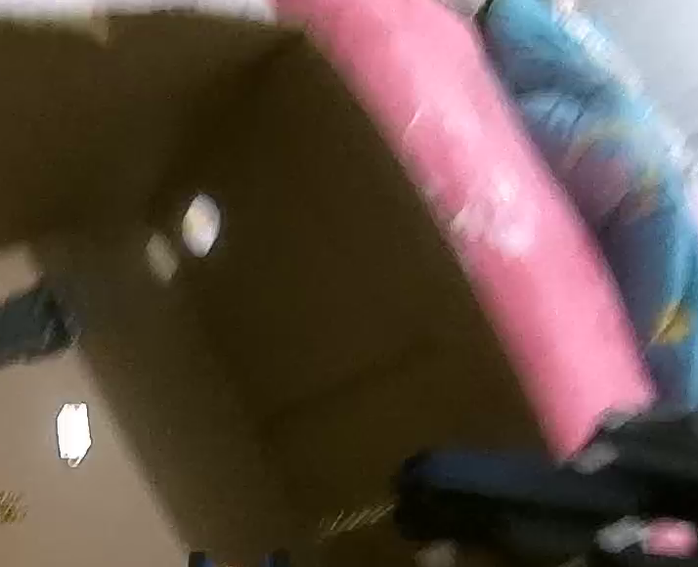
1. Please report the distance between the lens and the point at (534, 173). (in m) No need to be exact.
0.56m
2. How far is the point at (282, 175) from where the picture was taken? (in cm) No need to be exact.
19cm
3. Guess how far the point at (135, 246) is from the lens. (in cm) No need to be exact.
23cm
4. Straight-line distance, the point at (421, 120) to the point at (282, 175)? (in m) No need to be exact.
0.23m
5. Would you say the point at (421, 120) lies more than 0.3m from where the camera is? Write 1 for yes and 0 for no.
1
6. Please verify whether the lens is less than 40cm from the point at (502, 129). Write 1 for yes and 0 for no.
0
